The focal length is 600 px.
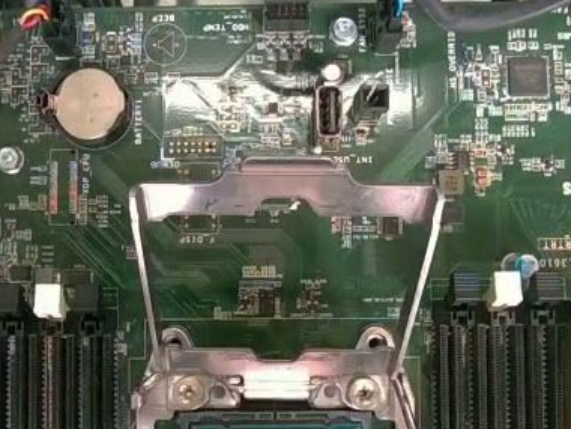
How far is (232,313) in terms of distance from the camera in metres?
0.16

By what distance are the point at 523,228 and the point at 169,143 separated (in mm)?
101

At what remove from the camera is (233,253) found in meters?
0.17

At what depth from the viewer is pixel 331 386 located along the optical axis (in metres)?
0.16

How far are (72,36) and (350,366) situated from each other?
120mm

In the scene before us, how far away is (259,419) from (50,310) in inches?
2.40

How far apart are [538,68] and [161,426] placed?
14.4 centimetres

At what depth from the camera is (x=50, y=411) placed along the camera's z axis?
154 mm

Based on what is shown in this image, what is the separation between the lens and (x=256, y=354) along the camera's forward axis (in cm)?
15.9

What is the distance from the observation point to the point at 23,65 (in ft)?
0.56

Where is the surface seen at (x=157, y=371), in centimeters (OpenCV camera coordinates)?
(-3.5, 4.2, 15.6)

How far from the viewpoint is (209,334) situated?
0.529 feet

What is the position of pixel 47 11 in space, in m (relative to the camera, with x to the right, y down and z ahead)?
(-0.061, -0.052, 0.153)

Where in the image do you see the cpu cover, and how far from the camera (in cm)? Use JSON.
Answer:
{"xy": [284, 191], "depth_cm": 16.1}

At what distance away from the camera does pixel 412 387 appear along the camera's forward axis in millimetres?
161
